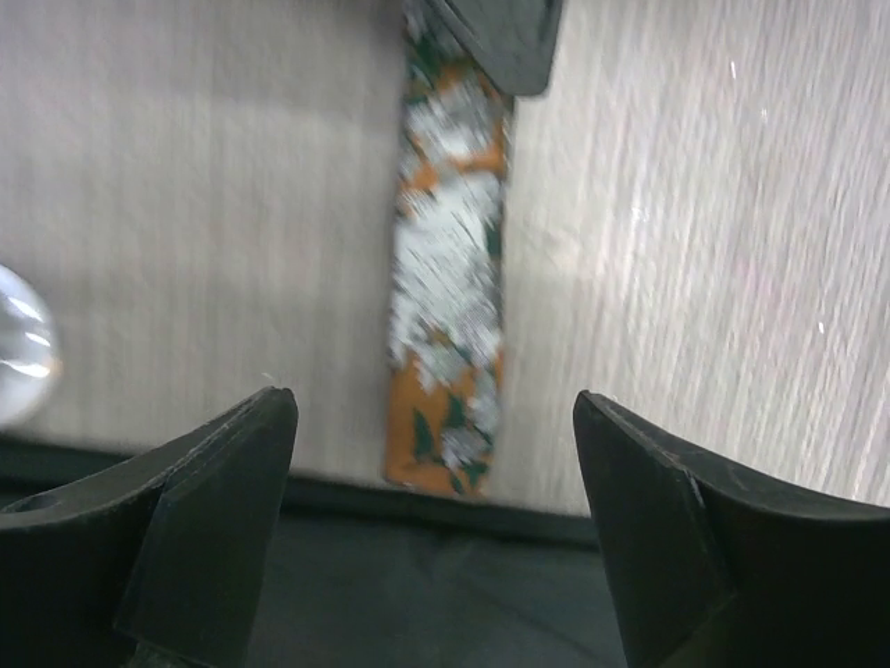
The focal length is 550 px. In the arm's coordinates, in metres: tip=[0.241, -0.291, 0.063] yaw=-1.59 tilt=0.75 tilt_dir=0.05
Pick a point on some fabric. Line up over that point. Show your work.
Fabric: pixel (447, 330)
Where the gripper would land: (436, 393)
Error right in the picture ~ 0.003 m
Error up in the picture ~ 0.018 m
Picture right, in the arm's axes = (cos(yaw), sin(yaw)) = (cos(-1.59), sin(-1.59)) = (-0.019, -1.000)
Picture up, in the arm's axes = (-sin(yaw), cos(yaw)) = (1.000, -0.019)
Move = error right * picture right + error up * picture up = 0.003 * (-0.019, -1.000) + 0.018 * (1.000, -0.019) = (0.018, -0.003) m
Goal = tip + move = (0.241, -0.291) + (0.018, -0.003) = (0.259, -0.294) m
Distance to move = sqrt(0.018**2 + (-0.003)**2) = 0.018 m
Already lined up (within 0.02 m)? 0.018 < 0.02, so yes
